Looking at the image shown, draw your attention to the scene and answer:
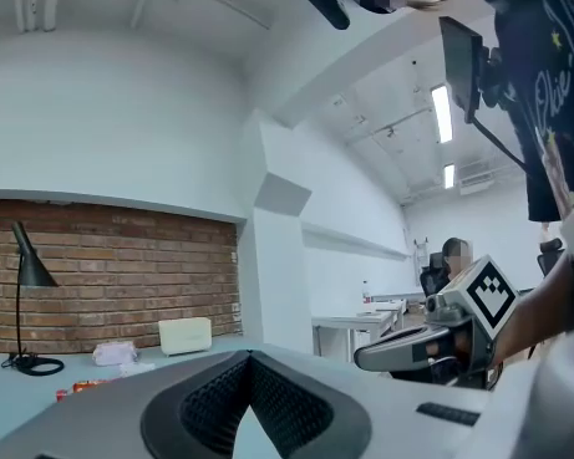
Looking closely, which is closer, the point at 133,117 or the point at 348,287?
the point at 133,117

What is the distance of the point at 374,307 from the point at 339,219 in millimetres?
926

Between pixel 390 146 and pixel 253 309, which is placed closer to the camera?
pixel 253 309

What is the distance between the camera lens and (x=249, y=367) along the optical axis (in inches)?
3.46

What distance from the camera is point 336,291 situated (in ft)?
5.940

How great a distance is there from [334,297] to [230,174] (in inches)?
56.11

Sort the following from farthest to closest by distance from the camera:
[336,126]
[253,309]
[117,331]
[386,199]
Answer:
[386,199] → [336,126] → [253,309] → [117,331]

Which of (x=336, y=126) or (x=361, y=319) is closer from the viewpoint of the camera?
(x=361, y=319)

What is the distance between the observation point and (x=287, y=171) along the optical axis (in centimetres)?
111.4

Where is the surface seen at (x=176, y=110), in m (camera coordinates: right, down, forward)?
(-0.609, -0.735, 0.913)

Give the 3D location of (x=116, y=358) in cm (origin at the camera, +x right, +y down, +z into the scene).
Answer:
(-55.2, 42.0, 36.6)

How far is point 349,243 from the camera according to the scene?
2275 millimetres

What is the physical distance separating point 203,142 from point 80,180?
682 millimetres

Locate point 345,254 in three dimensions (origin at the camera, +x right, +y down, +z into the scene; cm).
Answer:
(67.2, 27.2, 214.5)

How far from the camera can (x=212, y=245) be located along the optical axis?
98.9cm

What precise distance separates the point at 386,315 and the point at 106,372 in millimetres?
1433

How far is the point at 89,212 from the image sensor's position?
560 millimetres

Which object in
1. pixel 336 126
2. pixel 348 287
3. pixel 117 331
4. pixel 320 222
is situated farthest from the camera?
pixel 336 126

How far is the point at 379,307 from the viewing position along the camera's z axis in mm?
1343

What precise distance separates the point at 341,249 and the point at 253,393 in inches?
83.34

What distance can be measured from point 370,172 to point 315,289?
293.3cm

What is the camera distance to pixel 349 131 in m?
2.686

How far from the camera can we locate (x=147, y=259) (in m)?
0.711
